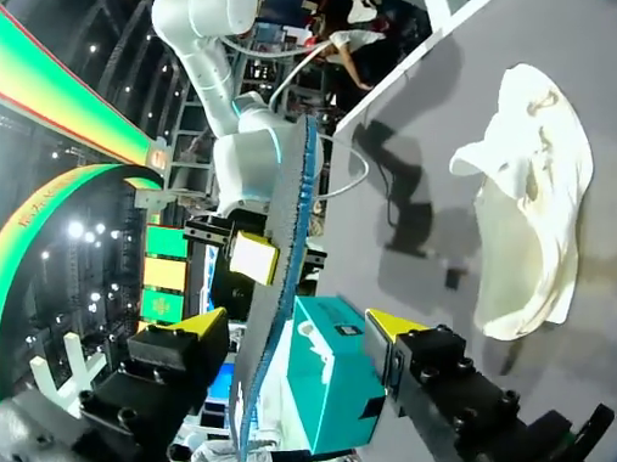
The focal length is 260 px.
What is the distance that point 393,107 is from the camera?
0.561m

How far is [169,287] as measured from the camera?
6734mm

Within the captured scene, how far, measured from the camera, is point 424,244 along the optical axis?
432mm

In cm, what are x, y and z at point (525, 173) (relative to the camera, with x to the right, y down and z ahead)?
(16.6, -4.2, 14.2)

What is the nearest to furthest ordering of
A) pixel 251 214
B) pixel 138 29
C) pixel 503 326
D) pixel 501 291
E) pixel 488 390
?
1. pixel 488 390
2. pixel 503 326
3. pixel 501 291
4. pixel 251 214
5. pixel 138 29

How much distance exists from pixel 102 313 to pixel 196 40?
23.800 ft

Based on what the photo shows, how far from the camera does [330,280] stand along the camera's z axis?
898 millimetres

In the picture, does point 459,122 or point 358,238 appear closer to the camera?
point 459,122

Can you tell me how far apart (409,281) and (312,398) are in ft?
1.578

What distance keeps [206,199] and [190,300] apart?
19.300 ft

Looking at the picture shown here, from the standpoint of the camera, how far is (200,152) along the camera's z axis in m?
2.205

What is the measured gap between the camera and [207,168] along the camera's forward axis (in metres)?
2.231

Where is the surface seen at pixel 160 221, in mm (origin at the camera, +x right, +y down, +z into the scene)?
(-4376, -229, 6709)

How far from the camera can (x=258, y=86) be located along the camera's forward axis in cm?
232.9

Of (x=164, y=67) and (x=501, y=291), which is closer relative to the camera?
(x=501, y=291)

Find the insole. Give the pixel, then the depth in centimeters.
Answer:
(278, 281), 12.5 centimeters

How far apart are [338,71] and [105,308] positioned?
23.792 feet

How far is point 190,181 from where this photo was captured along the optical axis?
7.198 feet
